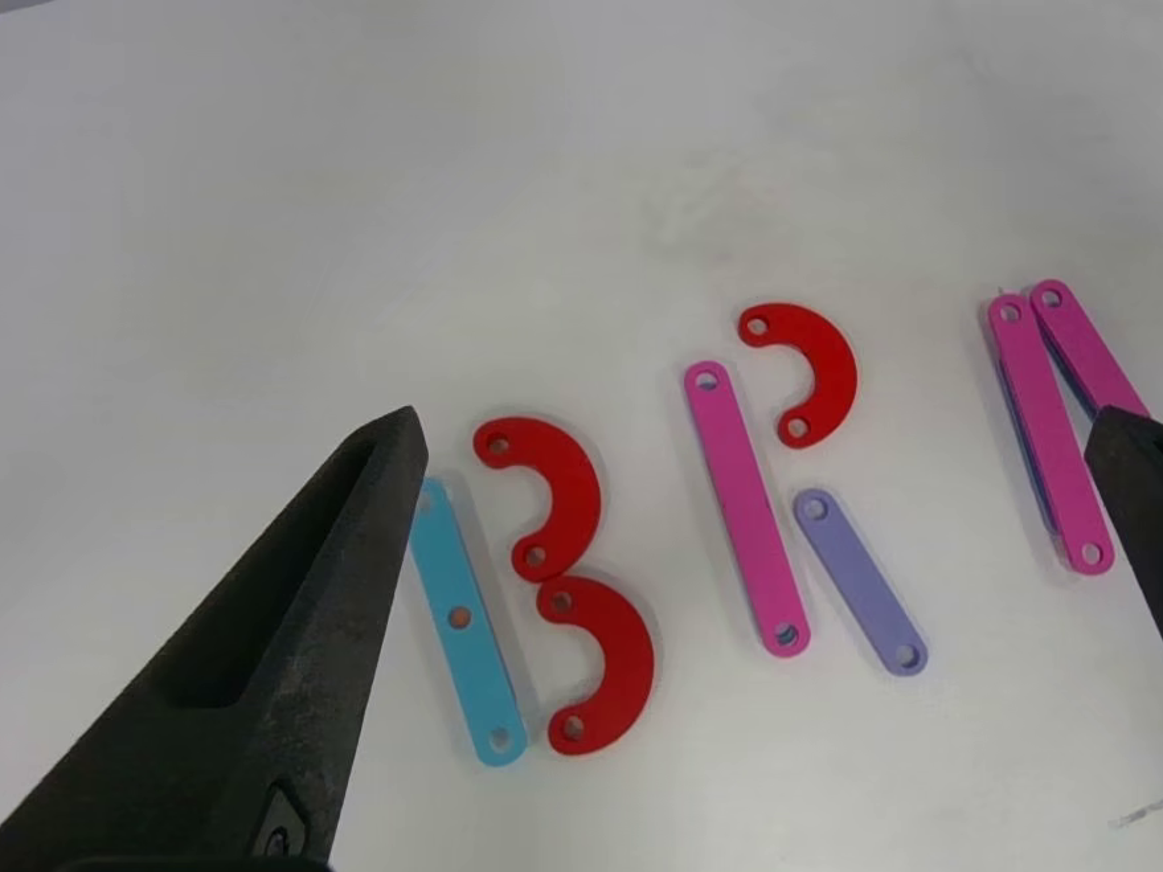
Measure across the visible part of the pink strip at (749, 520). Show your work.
Actual size ≈ 13.1 cm
Opposite edges: (700, 363), (792, 655)
Size in the image = √((792 − 700)² + (655 − 363)²) = 306 px
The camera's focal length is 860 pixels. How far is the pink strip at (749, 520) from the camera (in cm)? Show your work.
Depth = focal length × actual size ÷ size in the image = 860 × 13.1 ÷ 306 = 36.8 cm
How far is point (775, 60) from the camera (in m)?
0.428
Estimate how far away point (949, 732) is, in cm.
35.1
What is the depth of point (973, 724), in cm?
35.2
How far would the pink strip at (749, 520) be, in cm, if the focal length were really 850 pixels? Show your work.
Depth = focal length × actual size ÷ size in the image = 850 × 13.1 ÷ 306 = 36.4 cm
